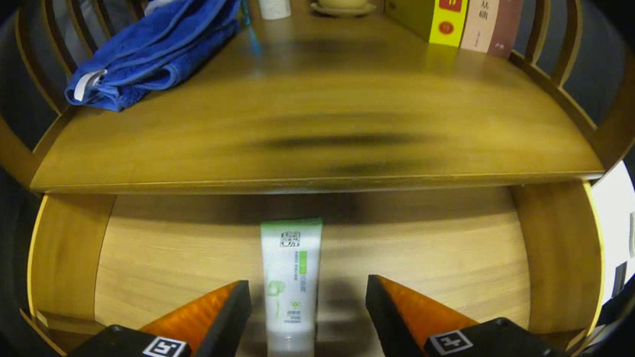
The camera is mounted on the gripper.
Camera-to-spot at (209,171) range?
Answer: 11.5 centimetres
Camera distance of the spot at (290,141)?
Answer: 12.3 centimetres
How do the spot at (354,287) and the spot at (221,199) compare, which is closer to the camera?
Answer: the spot at (354,287)
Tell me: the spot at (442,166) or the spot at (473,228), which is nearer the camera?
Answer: the spot at (442,166)
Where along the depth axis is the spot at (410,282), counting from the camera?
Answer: 18.7 centimetres
